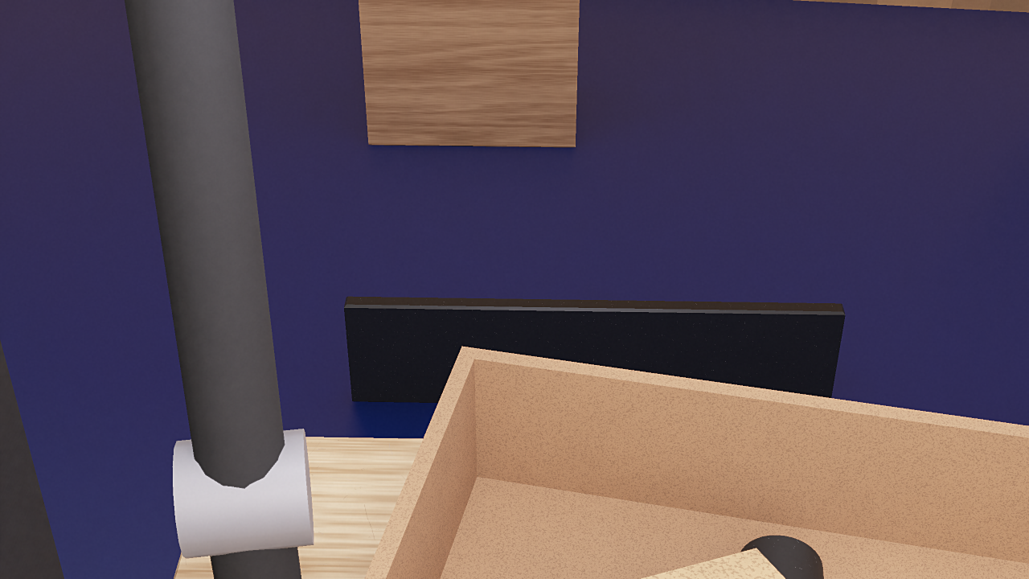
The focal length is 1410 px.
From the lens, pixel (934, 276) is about 108 inches away.
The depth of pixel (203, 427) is 30 inches.
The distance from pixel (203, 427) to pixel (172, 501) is 61 inches.
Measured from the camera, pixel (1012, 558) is 40 inches away.
